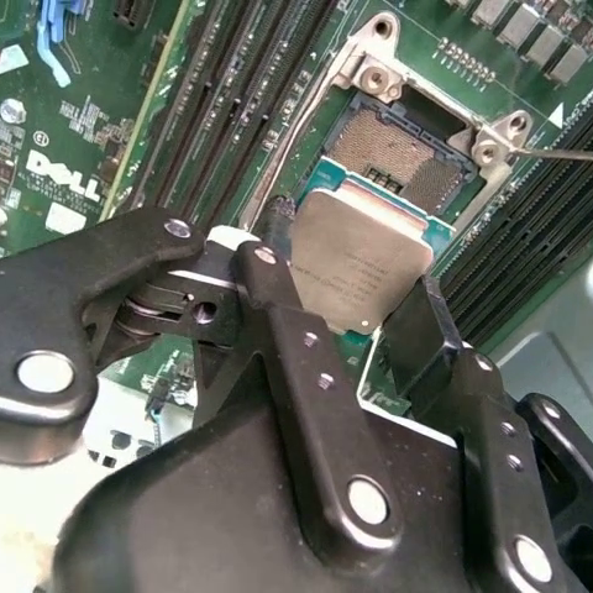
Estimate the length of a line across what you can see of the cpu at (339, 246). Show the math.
Real size ≈ 4.2 cm
Edges: (295, 220), (410, 289)
Size in pixels = √((410 − 295)² + (289 − 220)²) = 134 px
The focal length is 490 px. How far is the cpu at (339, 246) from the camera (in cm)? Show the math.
Depth = focal length × real size ÷ size in pixels = 490 × 4.2 ÷ 134 = 15.4 cm
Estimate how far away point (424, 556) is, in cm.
6.6
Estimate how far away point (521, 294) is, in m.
0.203
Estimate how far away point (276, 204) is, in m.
0.144
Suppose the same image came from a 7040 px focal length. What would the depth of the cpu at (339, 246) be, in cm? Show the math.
Depth = focal length × real size ÷ size in pixels = 7040 × 4.2 ÷ 134 = 220.7 cm
